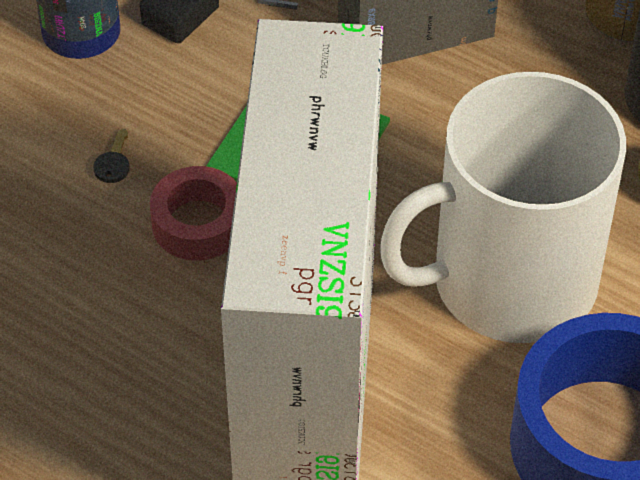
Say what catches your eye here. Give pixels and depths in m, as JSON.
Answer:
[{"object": "key", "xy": [113, 161], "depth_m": 1.090}]

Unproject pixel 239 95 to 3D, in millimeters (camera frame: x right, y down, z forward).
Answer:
(-47, -84, 1125)

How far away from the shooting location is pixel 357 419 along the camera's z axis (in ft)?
2.806

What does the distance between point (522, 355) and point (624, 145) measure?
0.132m

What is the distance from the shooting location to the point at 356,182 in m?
0.834

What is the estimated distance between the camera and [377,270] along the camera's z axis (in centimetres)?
104.9

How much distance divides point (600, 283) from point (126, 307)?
0.836 feet

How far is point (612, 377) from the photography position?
1.002 metres

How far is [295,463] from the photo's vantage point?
89.0 cm

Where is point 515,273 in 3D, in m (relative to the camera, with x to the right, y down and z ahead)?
(0.098, 0.017, 0.972)

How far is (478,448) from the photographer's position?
0.982 metres

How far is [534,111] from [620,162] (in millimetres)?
72

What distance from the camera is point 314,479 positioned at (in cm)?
90.0

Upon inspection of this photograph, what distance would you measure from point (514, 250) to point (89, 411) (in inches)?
9.16

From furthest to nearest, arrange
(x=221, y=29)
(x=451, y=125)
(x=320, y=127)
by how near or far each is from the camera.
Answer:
1. (x=221, y=29)
2. (x=451, y=125)
3. (x=320, y=127)

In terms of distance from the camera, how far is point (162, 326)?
3.369 feet

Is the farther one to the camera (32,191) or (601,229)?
(32,191)
